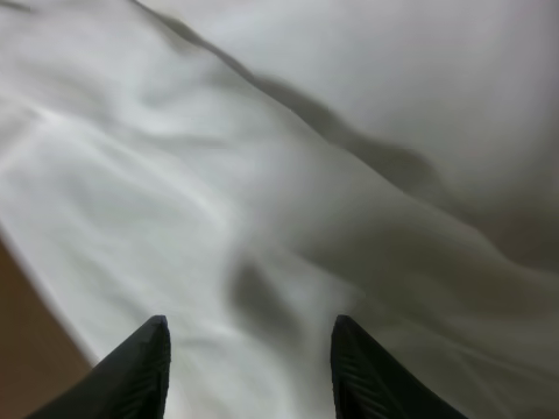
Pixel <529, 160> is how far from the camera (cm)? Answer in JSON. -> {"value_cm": 10.2}
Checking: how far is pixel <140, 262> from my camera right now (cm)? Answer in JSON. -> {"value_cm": 13.8}
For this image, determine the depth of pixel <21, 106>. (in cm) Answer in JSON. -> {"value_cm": 16.5}
